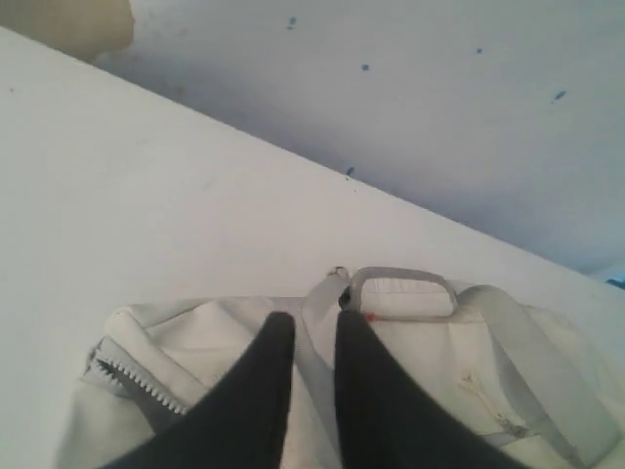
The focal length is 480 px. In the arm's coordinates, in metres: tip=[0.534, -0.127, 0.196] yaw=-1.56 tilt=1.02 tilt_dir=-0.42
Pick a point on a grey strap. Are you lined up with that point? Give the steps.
Grey strap: pixel (580, 417)
Where the gripper would land if it went straight down: (105, 424)
Error right in the image ≈ 0.352 m
Error up in the image ≈ 0.021 m
Image right, in the arm's axes = (cos(yaw), sin(yaw)) = (cos(-1.56), sin(-1.56)) = (0.011, -1.000)
Image up, in the arm's axes = (-sin(yaw), cos(yaw)) = (1.000, 0.011)
Move = error right × image right + error up × image up = 0.352 × (0.011, -1.000) + 0.021 × (1.000, 0.011) = (0.025, -0.352) m
New position = tip + move = (0.534, -0.127) + (0.025, -0.352) = (0.559, -0.479) m
Distance to move = √(0.025² + (-0.352)²) = 0.353 m
Lined up (within 0.02 m)? 0.353 ≥ 0.02, so no
